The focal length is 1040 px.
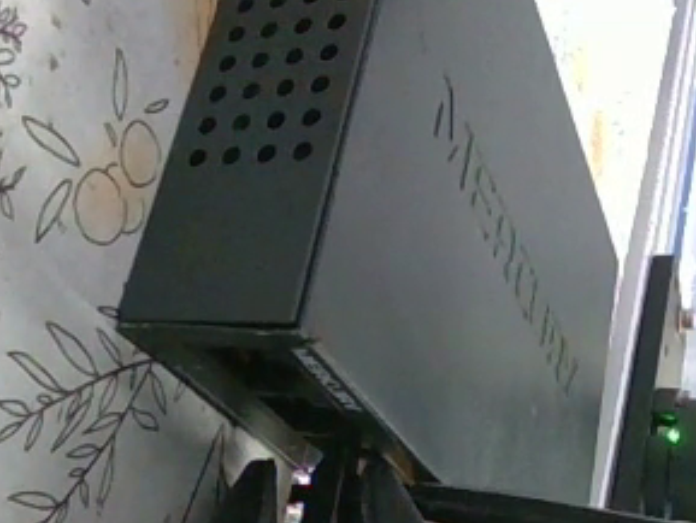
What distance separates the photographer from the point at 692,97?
0.613 m

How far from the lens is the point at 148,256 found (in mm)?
127

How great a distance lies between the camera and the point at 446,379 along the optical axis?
157 millimetres

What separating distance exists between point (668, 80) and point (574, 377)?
1.110 feet

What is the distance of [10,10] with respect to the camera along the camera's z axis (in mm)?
110

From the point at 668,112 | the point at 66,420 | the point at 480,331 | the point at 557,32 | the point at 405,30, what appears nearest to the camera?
the point at 66,420

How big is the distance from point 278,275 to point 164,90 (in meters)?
0.032

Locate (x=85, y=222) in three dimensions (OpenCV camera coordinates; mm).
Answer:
(-30, -4, 119)

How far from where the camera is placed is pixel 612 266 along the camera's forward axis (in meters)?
0.272

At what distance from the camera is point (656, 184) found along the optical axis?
0.489 metres

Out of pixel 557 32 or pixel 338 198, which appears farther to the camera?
pixel 557 32

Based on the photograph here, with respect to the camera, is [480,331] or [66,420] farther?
[480,331]

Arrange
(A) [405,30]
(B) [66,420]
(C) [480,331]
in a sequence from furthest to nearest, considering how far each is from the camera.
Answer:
(C) [480,331]
(A) [405,30]
(B) [66,420]

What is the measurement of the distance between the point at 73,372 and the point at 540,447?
0.379 ft

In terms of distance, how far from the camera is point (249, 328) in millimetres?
117

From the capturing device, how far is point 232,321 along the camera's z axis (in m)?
0.118

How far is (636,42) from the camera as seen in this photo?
0.450 m

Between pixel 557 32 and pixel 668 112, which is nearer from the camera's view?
pixel 557 32

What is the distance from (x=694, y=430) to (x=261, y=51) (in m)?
0.335

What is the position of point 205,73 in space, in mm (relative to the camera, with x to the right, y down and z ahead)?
(-19, -25, 139)

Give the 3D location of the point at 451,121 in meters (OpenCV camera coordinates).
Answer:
(0.016, -0.021, 0.159)

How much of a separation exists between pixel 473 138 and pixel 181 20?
0.174ft

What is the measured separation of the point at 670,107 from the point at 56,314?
0.467 meters
